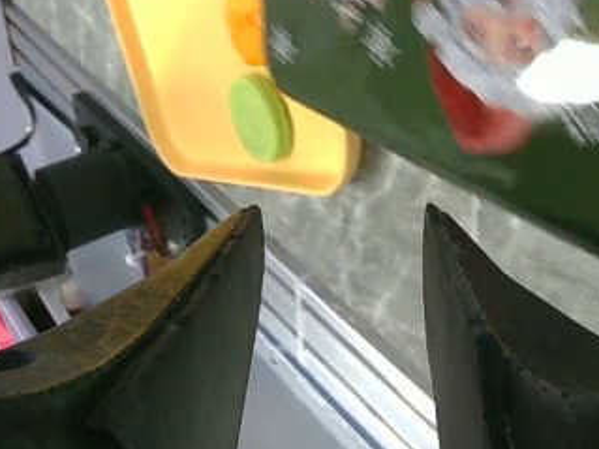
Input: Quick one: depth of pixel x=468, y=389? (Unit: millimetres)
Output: about 83 mm
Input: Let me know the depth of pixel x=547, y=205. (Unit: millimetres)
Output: about 142 mm
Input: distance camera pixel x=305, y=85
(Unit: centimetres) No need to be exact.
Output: about 20 cm
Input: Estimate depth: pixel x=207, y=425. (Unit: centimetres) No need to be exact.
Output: about 11 cm
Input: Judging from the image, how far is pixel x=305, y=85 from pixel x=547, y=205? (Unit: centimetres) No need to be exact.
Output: about 8 cm
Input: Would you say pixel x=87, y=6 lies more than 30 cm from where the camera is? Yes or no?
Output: yes
